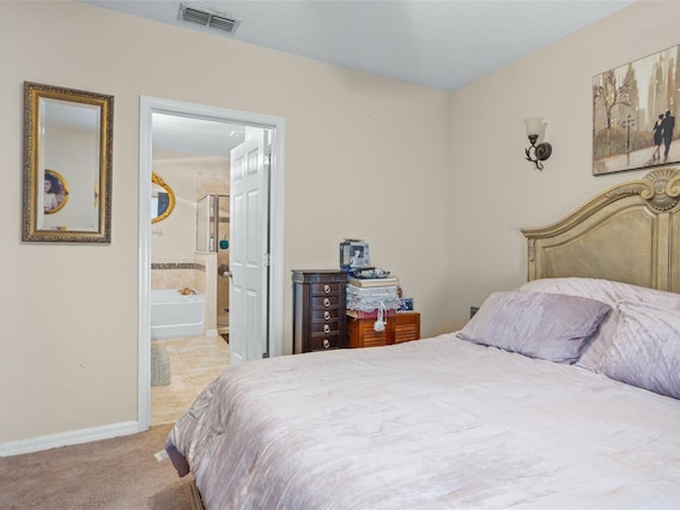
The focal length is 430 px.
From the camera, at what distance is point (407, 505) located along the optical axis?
817mm

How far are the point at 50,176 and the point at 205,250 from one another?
3526mm

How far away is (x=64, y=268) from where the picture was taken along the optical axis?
8.28ft

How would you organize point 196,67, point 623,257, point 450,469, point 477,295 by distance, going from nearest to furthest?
point 450,469 → point 623,257 → point 196,67 → point 477,295

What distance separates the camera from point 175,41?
2.76m

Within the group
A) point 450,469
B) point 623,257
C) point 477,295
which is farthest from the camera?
point 477,295

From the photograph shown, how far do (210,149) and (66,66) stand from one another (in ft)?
10.3

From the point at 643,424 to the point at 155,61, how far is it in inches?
121

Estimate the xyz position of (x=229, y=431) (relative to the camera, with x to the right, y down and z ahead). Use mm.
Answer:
(-371, 595, 1443)

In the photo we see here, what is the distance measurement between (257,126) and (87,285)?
4.96 feet

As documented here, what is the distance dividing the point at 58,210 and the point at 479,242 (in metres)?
2.91

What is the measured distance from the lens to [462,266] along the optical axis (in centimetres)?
359

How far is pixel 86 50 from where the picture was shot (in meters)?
2.54

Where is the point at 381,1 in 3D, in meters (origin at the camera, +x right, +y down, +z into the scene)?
(0.24, -1.43, 2.40)

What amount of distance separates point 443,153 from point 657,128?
1748mm

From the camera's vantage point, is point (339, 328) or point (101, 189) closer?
point (101, 189)

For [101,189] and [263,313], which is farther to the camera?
[263,313]

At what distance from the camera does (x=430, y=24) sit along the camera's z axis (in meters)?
2.62

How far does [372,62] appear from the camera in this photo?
3.21m

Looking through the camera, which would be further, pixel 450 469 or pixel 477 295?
pixel 477 295

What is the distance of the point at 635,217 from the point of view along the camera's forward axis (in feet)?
7.32

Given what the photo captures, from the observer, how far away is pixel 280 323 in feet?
10.3

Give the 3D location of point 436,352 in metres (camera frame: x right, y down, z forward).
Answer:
(0.49, 0.49, 2.12)
